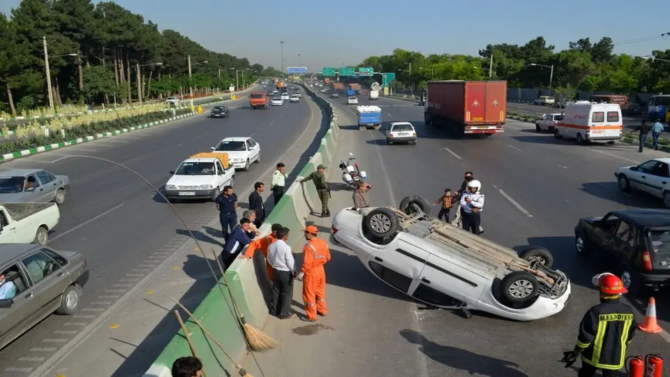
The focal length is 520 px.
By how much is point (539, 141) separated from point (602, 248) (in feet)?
74.3

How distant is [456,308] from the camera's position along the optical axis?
25.8 feet

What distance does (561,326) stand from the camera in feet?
25.1

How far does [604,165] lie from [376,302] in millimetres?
17183

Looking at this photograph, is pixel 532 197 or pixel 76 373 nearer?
pixel 76 373

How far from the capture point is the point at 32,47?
56188 millimetres

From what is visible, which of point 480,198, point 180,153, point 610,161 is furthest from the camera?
point 180,153

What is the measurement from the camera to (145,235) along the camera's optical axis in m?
12.5

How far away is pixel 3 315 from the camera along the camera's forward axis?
6.73 m

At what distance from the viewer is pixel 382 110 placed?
61.6 meters

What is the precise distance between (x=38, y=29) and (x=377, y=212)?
61532 mm

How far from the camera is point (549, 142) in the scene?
30.3 metres

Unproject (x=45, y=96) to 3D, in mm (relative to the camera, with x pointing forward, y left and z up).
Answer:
(65188, 36119, 11459)

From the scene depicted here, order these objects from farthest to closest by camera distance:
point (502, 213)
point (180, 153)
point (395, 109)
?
point (395, 109) > point (180, 153) > point (502, 213)

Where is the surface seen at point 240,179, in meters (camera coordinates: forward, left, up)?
(20.06, 3.63, 0.34)

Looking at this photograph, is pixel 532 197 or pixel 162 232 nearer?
pixel 162 232

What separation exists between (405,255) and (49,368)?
509cm

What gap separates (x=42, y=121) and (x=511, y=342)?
42.2 metres

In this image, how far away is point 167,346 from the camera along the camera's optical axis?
16.8 feet

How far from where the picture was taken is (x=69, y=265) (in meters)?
8.41

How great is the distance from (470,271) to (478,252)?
82 centimetres

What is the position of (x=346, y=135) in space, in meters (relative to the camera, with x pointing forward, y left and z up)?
(35.06, -0.77, 3.54)

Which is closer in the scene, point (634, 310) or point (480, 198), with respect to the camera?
point (634, 310)
